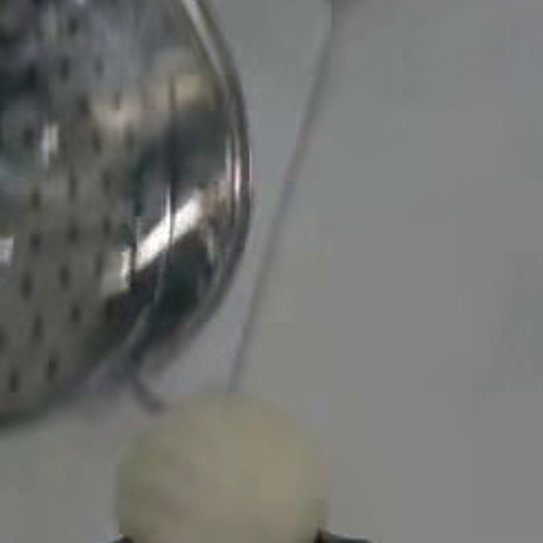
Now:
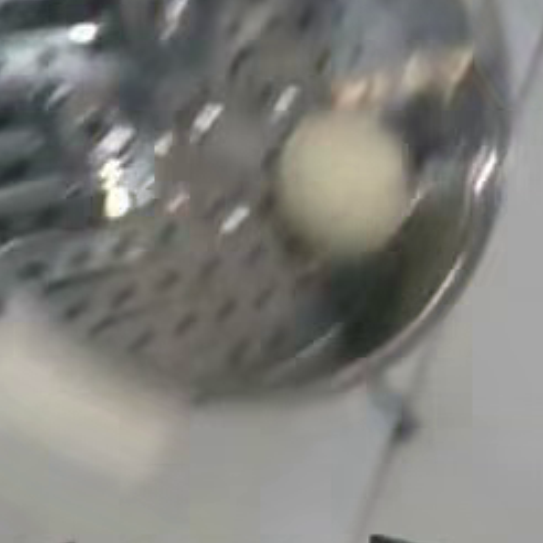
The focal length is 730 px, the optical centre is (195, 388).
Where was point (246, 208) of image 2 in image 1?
[11, 240]
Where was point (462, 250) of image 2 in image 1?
[218, 268]
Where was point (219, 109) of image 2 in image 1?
out of view
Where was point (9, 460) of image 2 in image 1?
out of view
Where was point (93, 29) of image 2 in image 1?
out of view
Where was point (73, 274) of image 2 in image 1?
out of view
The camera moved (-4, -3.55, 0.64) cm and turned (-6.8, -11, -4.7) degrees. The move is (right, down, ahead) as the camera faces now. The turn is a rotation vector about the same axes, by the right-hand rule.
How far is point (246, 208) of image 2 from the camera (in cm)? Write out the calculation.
In image 1: (11, 240)
Lens distortion: small
With the camera's turn undone = (11, 240) rotated by (6.8, 11, 4.7) degrees = (168, 143)
Disparity in x = 168 - 246 = -78 px
Pixels from centre = 168 - 195 = -27 px
Depth = (focal length * move right - pixels from centre * move ahead) / disparity = (730 * (-4) - (-27) * 0.64) / (-78) = (-2920 - (-17.28)) / (-78) = -2902.72 / (-78) = 37.2 cm
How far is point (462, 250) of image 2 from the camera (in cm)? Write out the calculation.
In image 1: (218, 268)
Lens distortion: small
With the camera's turn undone = (218, 268) rotated by (6.8, 11, 4.7) degrees = (378, 181)
Disparity in x = 378 - 462 = -84 px
Pixels from centre = 378 - 195 = 183 px
Depth = (focal length * move right - pixels from centre * move ahead) / disparity = (730 * (-4) - 183 * 0.64) / (-84) = (-2920 - 117.12) / (-84) = -3037.12 / (-84) = 36.2 cm
